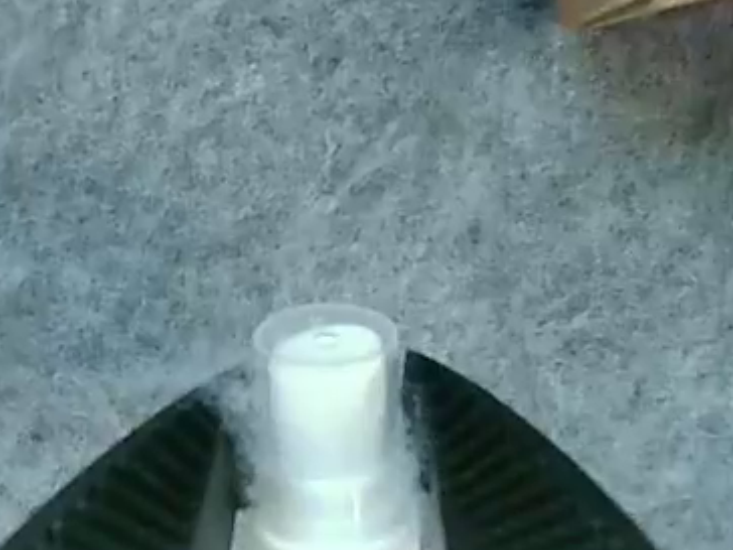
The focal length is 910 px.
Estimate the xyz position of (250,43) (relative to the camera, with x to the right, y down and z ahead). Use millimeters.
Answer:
(-20, -41, 158)

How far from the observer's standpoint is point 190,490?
0.106 meters

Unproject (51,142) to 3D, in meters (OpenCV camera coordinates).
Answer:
(-0.057, -0.024, 0.161)

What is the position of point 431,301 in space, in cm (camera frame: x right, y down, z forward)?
(1.2, 0.5, 16.6)

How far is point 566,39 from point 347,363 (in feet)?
0.243

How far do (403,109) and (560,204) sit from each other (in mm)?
33

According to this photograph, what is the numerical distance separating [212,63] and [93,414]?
0.070 metres

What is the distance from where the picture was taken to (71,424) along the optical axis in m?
0.172

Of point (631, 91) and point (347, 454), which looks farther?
point (631, 91)

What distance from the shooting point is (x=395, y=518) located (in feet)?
0.413

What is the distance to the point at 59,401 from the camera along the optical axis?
17.1 cm

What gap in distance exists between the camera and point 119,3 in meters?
0.157

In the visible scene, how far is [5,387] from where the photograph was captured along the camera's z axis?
17.1 centimetres

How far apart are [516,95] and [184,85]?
5.8 cm

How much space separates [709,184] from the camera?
162mm

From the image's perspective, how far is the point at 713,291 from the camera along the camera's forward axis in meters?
0.165

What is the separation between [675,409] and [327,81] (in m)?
0.087

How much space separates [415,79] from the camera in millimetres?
159

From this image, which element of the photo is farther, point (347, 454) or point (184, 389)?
point (184, 389)

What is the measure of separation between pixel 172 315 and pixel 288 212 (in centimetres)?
2.9
